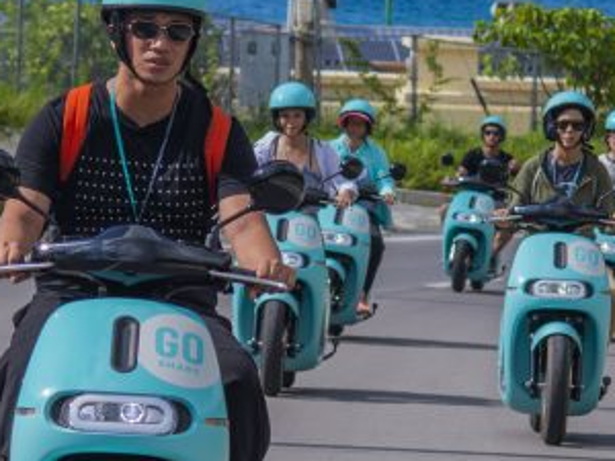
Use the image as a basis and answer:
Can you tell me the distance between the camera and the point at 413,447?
12.8 meters

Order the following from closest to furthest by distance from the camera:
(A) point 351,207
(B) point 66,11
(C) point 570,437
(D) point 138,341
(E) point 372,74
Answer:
(D) point 138,341 < (C) point 570,437 < (A) point 351,207 < (B) point 66,11 < (E) point 372,74

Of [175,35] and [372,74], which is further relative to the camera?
[372,74]

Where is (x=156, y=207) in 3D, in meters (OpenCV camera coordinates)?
(-0.38, -0.06, 7.03)

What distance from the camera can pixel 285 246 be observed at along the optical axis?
15.1 meters

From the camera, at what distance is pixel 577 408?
1341 centimetres

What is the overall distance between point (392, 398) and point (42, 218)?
325 inches

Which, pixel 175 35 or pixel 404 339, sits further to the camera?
pixel 404 339

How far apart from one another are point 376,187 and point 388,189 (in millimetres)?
94

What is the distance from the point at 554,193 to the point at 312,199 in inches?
74.7

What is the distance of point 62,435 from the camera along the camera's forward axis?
6278 mm

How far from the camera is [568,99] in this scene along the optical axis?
14.0 metres

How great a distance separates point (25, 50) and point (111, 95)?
29.0 metres

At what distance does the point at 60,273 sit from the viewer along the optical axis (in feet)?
21.7

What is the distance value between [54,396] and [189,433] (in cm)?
32

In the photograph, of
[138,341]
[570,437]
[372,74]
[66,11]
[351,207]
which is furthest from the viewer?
[372,74]

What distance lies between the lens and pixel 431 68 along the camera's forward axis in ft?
161

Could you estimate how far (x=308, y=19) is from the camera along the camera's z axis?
4013 centimetres

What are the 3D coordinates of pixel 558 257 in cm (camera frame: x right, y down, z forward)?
(120, 13, 1333)

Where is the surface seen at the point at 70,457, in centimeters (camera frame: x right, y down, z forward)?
(-54, 52, 635)

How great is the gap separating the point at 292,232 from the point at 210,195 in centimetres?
826

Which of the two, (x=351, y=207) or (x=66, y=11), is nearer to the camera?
(x=351, y=207)

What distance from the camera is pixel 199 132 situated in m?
7.06
